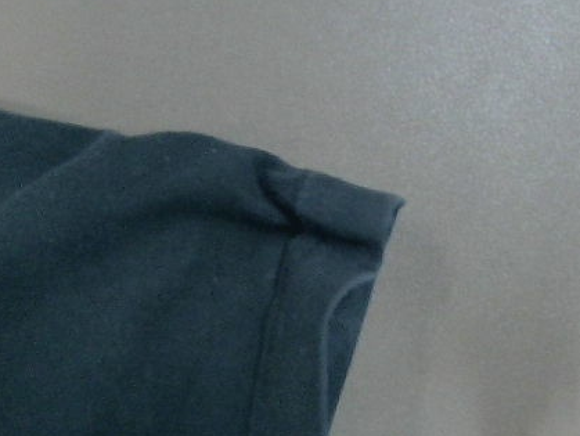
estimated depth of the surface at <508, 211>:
168 mm.
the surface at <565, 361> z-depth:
167 mm.
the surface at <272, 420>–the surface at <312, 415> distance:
9 mm.
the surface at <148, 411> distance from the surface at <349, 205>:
68 mm.
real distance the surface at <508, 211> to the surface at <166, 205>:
89 mm.
